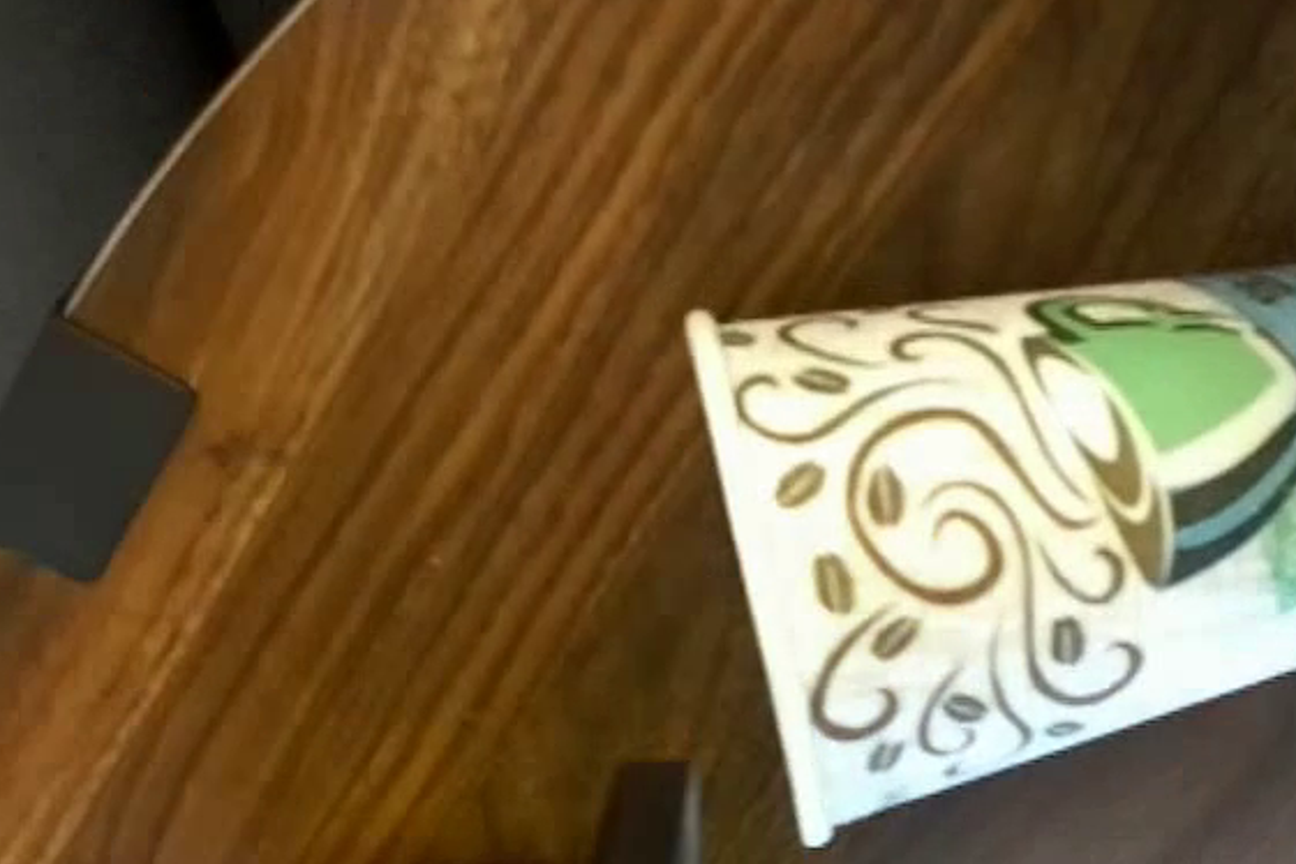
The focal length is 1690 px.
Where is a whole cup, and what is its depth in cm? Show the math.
Location: (1114, 518)
Opposite edges: (1073, 290), (1169, 713)
Size in pixels = sqrt((1169 - 1073)^2 + (713 - 290)^2) = 434 px
Actual size ≈ 6.0 cm
Depth = focal length * actual size / size in pixels = 1690 * 6.0 / 434 = 23.4 cm
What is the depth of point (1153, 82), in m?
0.277
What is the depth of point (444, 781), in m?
0.358
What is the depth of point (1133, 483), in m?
0.217
